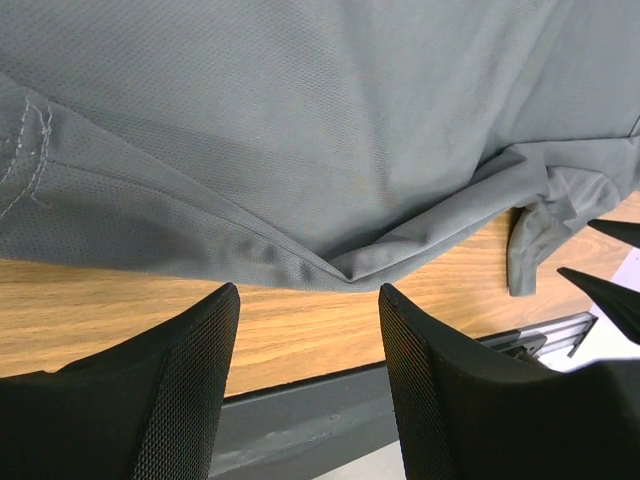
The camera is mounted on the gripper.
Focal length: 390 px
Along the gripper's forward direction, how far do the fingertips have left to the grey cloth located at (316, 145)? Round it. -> 6 cm forward.
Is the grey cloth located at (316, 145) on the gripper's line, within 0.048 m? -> Yes
